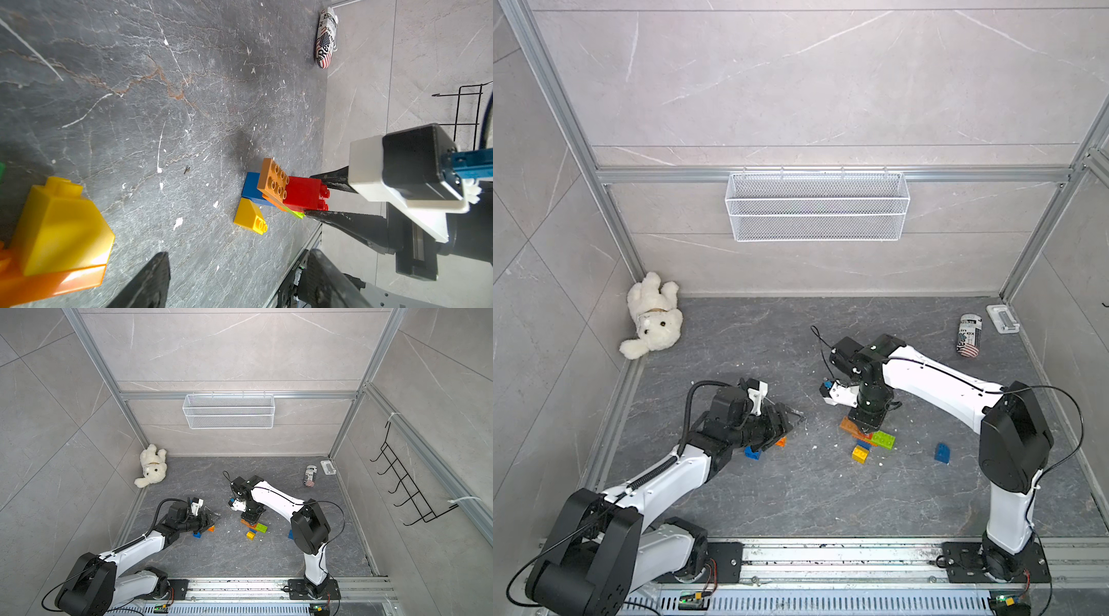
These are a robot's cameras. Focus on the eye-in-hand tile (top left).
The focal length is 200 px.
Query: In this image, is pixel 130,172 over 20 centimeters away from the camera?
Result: nope
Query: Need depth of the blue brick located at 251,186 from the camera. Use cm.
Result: approximately 26.3 centimeters
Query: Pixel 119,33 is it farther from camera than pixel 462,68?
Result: nope
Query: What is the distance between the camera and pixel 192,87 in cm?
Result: approximately 17.9 centimeters
